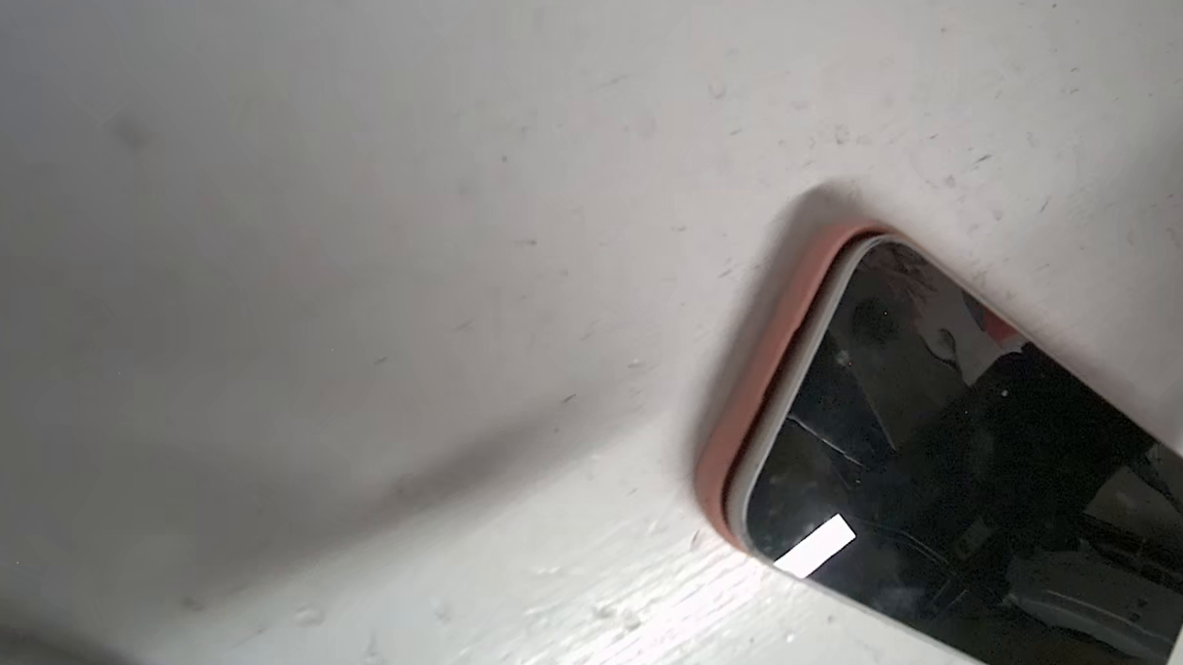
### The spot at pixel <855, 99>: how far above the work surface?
0 cm

